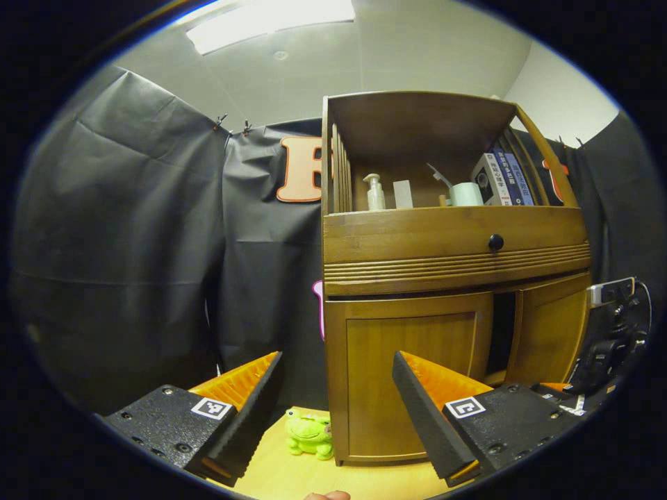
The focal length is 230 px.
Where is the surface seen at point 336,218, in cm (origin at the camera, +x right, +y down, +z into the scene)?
(0.5, -5.7, 35.1)

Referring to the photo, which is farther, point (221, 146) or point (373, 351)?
point (221, 146)

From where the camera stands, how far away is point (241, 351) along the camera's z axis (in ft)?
1.829

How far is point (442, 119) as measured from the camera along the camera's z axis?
1.712 feet

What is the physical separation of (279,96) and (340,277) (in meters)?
1.904

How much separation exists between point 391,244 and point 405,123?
1.765 ft

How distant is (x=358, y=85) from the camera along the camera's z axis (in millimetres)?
1244

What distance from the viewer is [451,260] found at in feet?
0.974

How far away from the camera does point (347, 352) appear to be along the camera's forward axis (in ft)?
1.004

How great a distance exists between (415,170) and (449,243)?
542 mm

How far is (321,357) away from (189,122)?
98.7cm

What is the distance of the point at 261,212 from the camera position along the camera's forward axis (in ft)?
2.356

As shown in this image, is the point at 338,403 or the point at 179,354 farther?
the point at 179,354

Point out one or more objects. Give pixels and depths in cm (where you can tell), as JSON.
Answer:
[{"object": "black knob", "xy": [495, 242], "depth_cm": 27.4}, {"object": "books", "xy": [508, 179], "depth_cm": 45.6}, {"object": "shoe cabinet", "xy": [451, 251], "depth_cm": 29.9}, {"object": "toy frog", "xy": [310, 435]}]

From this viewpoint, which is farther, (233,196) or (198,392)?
(233,196)

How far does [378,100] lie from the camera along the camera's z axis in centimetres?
49.4

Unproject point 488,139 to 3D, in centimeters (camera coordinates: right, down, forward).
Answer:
(54.4, -44.8, 55.3)

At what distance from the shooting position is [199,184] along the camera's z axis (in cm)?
58.4
